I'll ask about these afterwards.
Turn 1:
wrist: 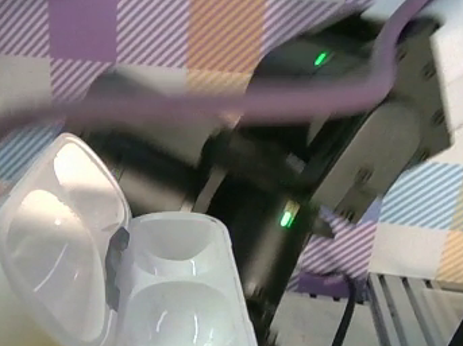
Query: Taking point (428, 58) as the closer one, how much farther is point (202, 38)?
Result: 42.7 cm
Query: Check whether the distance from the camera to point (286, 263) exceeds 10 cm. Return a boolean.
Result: true
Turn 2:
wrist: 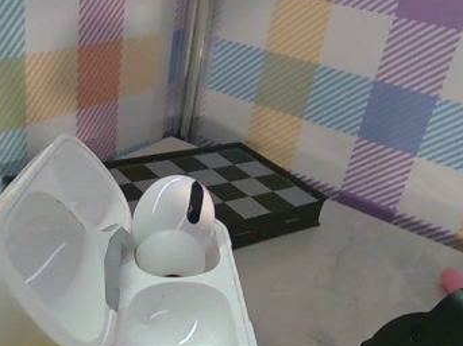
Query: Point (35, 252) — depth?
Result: 6.3 cm
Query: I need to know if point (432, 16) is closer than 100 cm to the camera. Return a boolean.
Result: true
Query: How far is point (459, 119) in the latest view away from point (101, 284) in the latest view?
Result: 75.4 cm
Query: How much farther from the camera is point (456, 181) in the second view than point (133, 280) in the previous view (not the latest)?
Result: 69.4 cm
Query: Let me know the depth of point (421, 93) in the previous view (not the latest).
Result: 22.4 cm
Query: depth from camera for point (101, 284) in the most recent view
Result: 7.1 cm
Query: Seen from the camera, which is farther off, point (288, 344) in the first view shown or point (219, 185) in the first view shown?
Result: point (288, 344) in the first view shown
